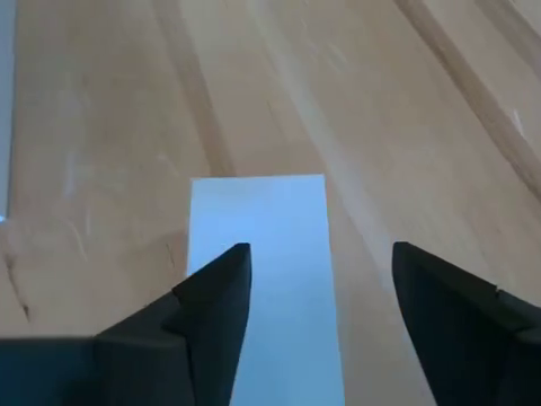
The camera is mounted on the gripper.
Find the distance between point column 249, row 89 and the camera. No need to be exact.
16 centimeters
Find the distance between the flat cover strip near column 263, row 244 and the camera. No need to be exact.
14 centimeters
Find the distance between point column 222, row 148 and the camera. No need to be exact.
15 centimeters
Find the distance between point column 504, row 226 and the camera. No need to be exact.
14 centimeters
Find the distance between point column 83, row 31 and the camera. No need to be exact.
18 centimeters
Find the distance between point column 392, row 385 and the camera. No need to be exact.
12 centimeters
